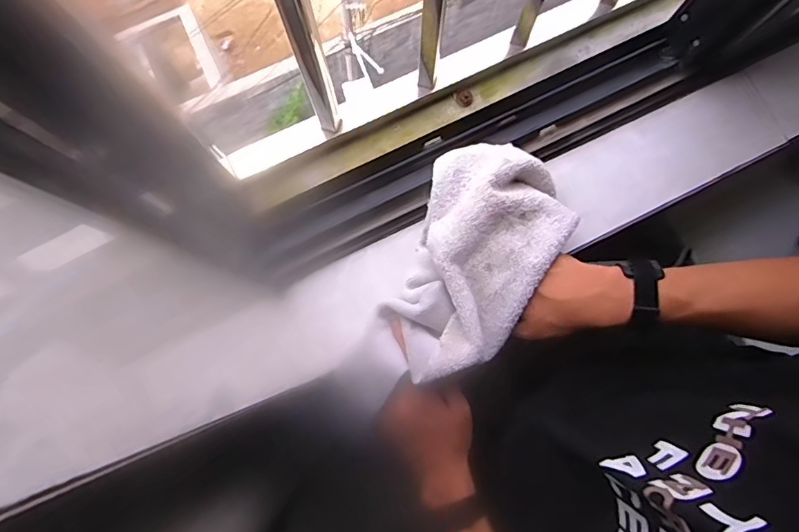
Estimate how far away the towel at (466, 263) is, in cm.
50.4
